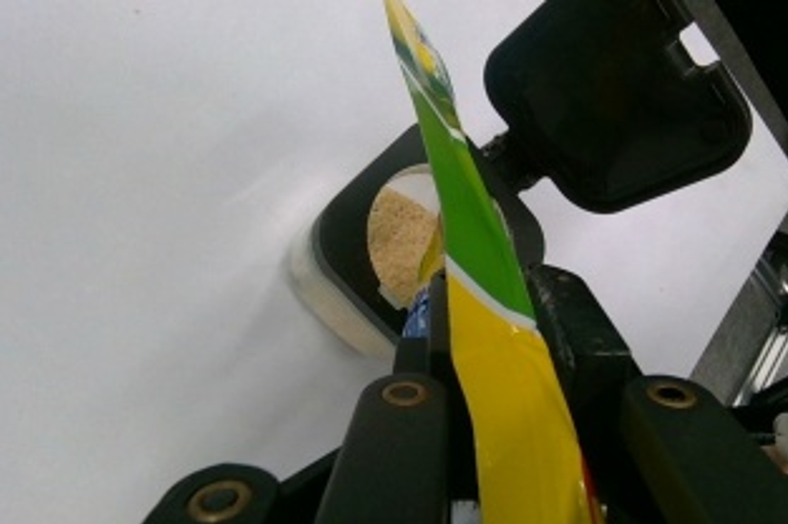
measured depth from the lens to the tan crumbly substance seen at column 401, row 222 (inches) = 7.7
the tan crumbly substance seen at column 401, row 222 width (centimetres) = 2.0
